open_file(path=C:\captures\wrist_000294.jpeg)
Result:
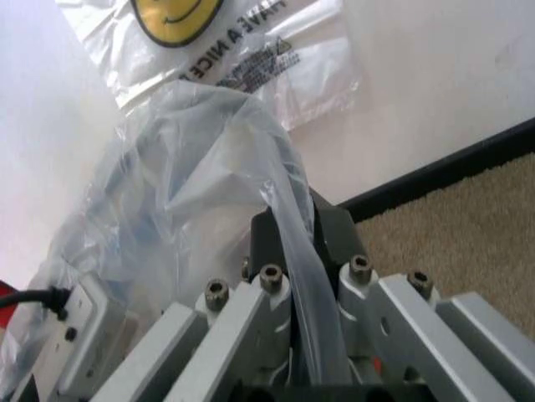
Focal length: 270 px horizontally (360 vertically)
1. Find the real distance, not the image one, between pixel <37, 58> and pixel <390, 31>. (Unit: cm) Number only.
48.4
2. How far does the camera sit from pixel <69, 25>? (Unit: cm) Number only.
35.4
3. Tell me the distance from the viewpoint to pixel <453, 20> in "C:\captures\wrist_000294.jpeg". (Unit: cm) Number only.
33.5
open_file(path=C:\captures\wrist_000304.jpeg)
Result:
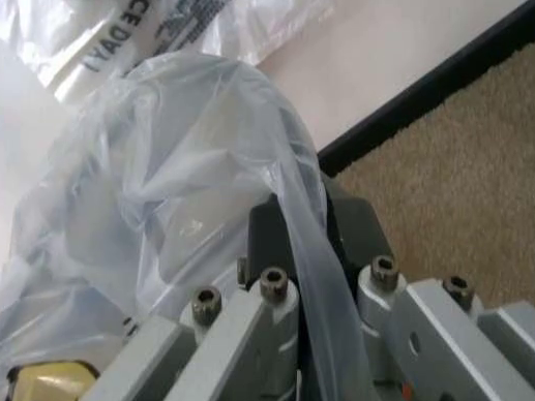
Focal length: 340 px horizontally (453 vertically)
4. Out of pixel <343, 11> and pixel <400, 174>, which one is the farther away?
pixel <400, 174>
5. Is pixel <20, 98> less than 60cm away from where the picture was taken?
yes
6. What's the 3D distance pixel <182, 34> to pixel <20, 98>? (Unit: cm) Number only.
22.6
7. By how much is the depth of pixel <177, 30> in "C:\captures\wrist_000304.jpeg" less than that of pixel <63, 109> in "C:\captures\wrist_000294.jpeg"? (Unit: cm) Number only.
6.1
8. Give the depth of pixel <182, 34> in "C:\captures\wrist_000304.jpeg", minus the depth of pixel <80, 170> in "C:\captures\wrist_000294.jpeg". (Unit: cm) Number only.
-12.5
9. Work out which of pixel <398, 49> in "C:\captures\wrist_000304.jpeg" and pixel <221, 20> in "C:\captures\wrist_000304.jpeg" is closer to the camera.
pixel <221, 20> in "C:\captures\wrist_000304.jpeg"
